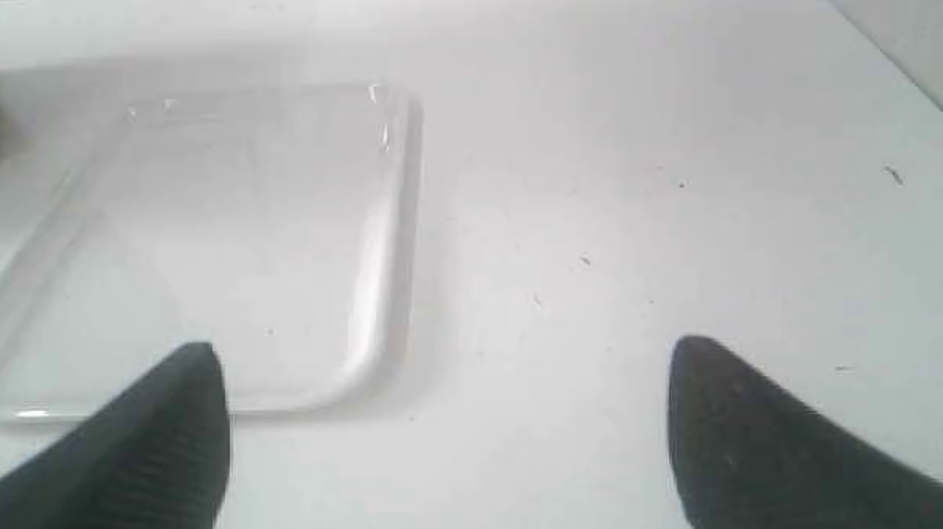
If I wanted my jaws lined up with the white tray at (221, 243), how far would I slide sideways? No need to be exact. Tell me briefly.
Estimate: 11 cm left.
Along the gripper's forward direction, how far do the fingertips have left to the white tray at (221, 243)? No need to be exact. Tell me briefly.
Around 26 cm to go.
